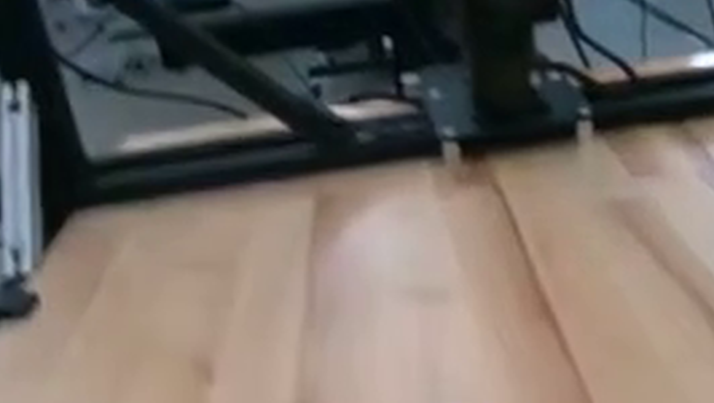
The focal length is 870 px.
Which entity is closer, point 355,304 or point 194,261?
point 355,304

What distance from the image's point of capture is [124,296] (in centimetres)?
55.6

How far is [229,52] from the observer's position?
2.228 feet

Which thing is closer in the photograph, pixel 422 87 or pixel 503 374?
pixel 503 374

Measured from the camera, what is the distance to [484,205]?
23.74 inches

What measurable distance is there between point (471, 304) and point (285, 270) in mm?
133

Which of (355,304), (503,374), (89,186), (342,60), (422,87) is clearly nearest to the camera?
(503,374)

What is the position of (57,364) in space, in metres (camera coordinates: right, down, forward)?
(-0.168, 0.092, 0.494)

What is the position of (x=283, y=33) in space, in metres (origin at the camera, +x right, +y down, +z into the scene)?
(-0.085, -0.195, 1.063)

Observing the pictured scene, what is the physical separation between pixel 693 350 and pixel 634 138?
295mm

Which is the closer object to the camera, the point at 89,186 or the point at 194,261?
the point at 194,261

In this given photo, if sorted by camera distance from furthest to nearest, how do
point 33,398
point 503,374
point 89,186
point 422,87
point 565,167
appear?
point 422,87
point 89,186
point 565,167
point 33,398
point 503,374

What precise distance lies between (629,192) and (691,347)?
0.632 ft

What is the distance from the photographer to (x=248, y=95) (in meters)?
0.684

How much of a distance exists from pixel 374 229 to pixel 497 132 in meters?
0.147

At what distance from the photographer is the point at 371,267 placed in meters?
0.544

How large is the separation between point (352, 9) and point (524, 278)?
0.637 meters

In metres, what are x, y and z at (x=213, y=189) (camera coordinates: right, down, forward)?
(-0.113, -0.008, 0.707)

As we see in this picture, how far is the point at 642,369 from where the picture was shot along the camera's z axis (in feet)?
1.317

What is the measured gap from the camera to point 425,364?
0.436 meters

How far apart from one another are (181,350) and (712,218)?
332mm

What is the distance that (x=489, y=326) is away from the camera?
0.459 metres

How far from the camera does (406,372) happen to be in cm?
43.1
